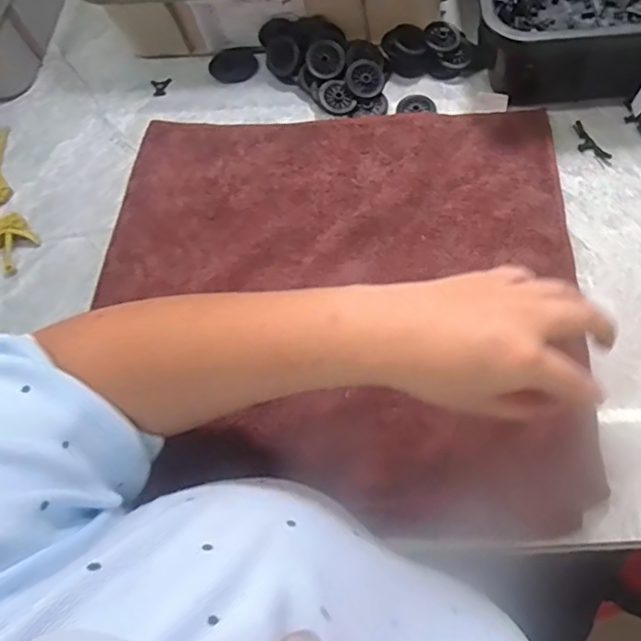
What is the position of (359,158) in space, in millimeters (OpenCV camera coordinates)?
(36, -150, 537)

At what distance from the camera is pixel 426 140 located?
1.727ft

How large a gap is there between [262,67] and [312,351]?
0.402 metres

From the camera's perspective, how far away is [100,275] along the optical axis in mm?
539

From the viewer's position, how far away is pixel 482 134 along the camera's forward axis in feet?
1.713

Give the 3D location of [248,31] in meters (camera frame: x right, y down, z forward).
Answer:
(-0.074, -0.292, 0.585)

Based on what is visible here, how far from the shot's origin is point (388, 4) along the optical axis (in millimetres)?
526

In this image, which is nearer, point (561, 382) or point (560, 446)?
point (561, 382)

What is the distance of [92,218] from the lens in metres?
0.570

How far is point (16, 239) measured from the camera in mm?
573

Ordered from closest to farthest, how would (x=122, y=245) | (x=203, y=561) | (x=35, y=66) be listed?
(x=203, y=561), (x=122, y=245), (x=35, y=66)

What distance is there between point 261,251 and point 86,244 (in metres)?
0.158

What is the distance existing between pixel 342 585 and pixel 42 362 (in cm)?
19.4

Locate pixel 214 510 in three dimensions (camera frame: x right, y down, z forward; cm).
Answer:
(-5.1, 9.3, 33.3)

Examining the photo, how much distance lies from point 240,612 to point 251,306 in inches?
5.71

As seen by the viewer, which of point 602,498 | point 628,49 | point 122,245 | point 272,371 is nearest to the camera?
point 272,371

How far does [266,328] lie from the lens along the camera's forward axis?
33.0 cm

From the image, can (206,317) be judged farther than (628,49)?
No

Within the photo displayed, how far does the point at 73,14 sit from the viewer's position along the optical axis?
2.277 feet

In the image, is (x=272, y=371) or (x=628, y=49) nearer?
(x=272, y=371)

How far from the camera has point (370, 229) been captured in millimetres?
503

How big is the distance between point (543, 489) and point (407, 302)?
190mm

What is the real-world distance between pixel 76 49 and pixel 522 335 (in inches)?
23.97
